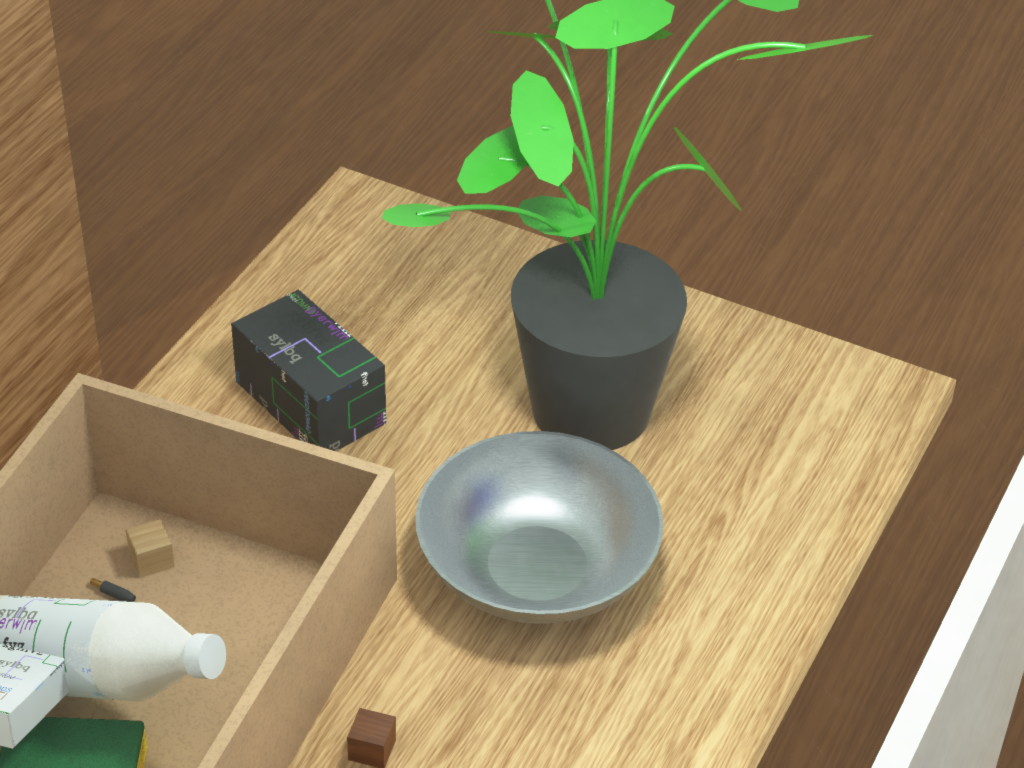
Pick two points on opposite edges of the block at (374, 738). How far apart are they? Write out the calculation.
Real span ≈ 3.2 cm
Edge pixels: (349, 732), (394, 743)
Span in the image = √((394 - 349)² + (743 - 732)²) = 46 px
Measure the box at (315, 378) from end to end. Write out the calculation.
Real span ≈ 13.7 cm
Edge pixels: (248, 315), (371, 431)
Span in the image = √((371 - 248)² + (431 - 315)²) = 169 px
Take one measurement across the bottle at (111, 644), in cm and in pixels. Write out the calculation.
Real span ≈ 6.6 cm
Edge pixels: (109, 699), (114, 601)
Span in the image = √((114 - 109)² + (699 - 601)²) = 98 px
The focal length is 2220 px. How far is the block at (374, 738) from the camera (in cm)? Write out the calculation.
Distance from the camera = focal length · real span / span in the image = 2220 · 3.2 / 46 = 154.4 cm
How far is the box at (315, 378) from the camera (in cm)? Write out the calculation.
Distance from the camera = focal length · real span / span in the image = 2220 · 13.7 / 169 = 180.0 cm
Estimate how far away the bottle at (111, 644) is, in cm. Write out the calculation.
Distance from the camera = focal length · real span / span in the image = 2220 · 6.6 / 98 = 149.5 cm
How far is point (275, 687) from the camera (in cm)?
148.0
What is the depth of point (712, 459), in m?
1.783
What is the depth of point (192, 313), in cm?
329.6
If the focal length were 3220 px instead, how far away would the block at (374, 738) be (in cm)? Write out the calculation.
Distance from the camera = focal length · real span / span in the image = 3220 · 3.2 / 46 = 224.0 cm
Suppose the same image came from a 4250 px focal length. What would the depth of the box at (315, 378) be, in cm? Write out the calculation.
Distance from the camera = focal length · real span / span in the image = 4250 · 13.7 / 169 = 344.5 cm
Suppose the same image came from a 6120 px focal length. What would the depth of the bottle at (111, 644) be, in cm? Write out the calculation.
Distance from the camera = focal length · real span / span in the image = 6120 · 6.6 / 98 = 412.2 cm
